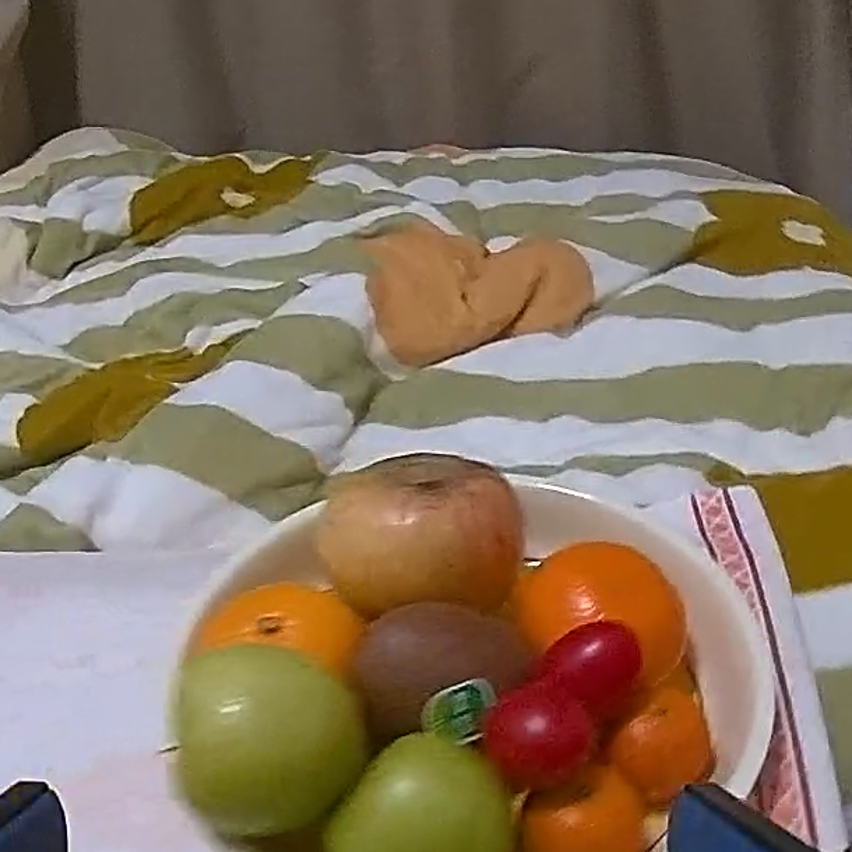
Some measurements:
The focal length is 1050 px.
### Which way, right or left, should the view swing so the shot moves off the apple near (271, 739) and onto the kiwi?
Right

### Coming at the apple from the same side as the kiwi: is that the left or right in the camera image?
Right

